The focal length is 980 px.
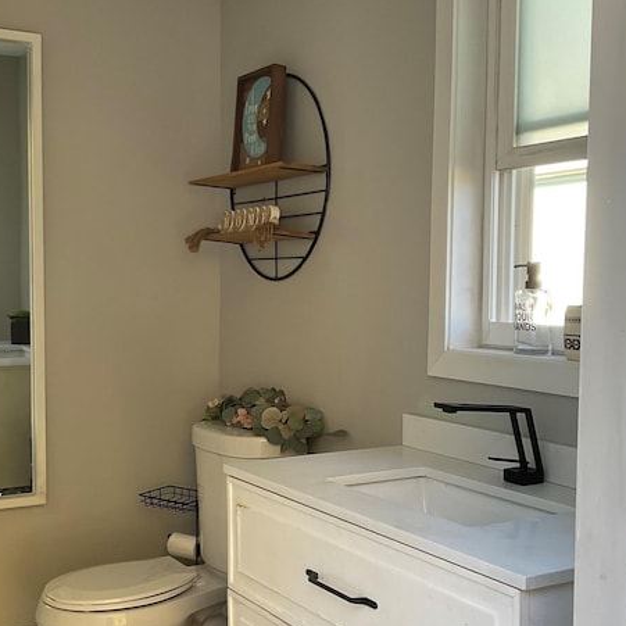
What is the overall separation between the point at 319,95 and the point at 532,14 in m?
0.69

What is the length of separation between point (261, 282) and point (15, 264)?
735mm

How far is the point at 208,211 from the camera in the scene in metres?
3.18

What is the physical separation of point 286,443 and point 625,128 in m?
1.89

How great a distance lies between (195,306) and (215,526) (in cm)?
78

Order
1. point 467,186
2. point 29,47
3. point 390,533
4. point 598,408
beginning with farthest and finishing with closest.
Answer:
point 29,47
point 467,186
point 390,533
point 598,408

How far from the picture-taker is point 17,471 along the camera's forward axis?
9.42ft

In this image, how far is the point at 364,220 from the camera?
253cm

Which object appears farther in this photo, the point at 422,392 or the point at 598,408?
the point at 422,392

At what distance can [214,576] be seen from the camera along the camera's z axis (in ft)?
8.79

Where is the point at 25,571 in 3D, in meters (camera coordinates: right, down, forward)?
(-0.87, 0.78, 2.88)

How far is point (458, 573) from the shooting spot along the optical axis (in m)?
1.49

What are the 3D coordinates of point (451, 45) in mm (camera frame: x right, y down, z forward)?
(312, -603, 2244)

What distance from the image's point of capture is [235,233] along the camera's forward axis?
2872 millimetres

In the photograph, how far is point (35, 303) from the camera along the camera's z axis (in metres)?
2.89

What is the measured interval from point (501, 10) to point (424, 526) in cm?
122

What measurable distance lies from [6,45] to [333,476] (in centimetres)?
168

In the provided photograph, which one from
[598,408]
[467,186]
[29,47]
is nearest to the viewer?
[598,408]

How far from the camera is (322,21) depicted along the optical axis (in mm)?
2683

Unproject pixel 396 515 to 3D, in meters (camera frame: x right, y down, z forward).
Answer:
(0.15, 0.35, 1.70)

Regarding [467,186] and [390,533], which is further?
[467,186]

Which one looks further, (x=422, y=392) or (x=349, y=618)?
(x=422, y=392)

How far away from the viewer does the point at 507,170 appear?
2.23m
